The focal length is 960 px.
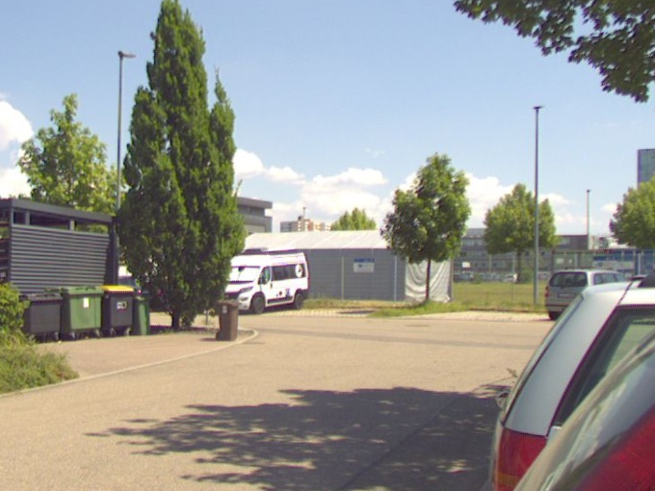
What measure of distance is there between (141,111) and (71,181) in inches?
254

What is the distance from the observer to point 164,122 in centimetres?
2624

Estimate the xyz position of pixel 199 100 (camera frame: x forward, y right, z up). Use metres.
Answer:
(26.87, -3.60, 3.95)

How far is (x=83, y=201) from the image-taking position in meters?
32.0

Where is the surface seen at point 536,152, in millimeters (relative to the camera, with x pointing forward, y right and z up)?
(39577, 7736, 3465)

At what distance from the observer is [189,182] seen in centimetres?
2787

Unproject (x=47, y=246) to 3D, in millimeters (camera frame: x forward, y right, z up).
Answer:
(23828, -7156, -28)

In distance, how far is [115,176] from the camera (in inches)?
1128

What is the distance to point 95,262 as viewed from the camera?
25555 millimetres

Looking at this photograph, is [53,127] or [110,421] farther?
[53,127]

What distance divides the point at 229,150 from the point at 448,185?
14.8 m

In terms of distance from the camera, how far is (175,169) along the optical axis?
26.0 metres

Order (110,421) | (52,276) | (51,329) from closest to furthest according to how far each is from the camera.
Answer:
(110,421) → (51,329) → (52,276)

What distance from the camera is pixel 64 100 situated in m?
33.1

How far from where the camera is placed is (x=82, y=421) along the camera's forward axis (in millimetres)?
10265

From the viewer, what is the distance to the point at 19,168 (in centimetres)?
3334

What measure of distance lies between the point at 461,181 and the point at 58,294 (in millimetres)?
20523

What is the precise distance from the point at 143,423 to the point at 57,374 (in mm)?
4230

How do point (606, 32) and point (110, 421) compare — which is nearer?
point (110, 421)

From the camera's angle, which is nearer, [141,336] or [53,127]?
[141,336]

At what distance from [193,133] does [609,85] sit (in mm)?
15404

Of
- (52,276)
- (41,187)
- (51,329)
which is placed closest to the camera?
(51,329)

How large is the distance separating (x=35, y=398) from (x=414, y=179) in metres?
27.7
